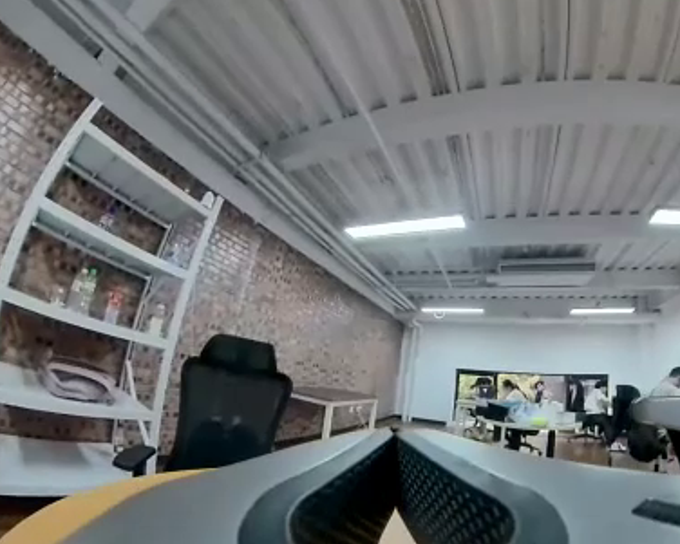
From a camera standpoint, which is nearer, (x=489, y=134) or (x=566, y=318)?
(x=489, y=134)

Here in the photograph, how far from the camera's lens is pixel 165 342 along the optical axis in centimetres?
142.8

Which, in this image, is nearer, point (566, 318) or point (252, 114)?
point (252, 114)

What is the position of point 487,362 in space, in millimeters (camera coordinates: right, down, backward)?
(2731, 1722, -4490)

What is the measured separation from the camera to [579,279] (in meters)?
2.838

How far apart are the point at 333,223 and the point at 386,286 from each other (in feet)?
5.010

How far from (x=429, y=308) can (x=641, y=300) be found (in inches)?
165.45

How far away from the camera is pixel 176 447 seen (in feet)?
3.130

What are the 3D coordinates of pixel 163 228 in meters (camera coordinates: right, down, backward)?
(-1.372, -0.339, -2.024)

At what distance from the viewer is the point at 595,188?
1.854m

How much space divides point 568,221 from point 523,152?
1.127m

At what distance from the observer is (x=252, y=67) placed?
1.809 metres

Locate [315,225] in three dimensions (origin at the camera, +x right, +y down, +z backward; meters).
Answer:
(-0.272, -0.513, -3.020)

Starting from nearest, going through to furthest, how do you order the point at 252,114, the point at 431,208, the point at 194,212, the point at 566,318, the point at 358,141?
the point at 194,212
the point at 358,141
the point at 252,114
the point at 431,208
the point at 566,318

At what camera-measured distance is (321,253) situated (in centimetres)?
365.7

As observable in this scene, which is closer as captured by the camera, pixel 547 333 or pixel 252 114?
pixel 252 114

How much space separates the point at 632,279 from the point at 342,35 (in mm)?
4902

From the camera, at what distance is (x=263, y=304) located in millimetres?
2862

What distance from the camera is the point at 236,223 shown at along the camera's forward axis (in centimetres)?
264.0

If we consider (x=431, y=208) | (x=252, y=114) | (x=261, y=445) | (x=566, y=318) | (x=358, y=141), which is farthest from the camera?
(x=566, y=318)

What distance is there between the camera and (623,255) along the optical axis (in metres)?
2.568

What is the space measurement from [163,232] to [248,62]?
1401 millimetres

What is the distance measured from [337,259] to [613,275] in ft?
14.282
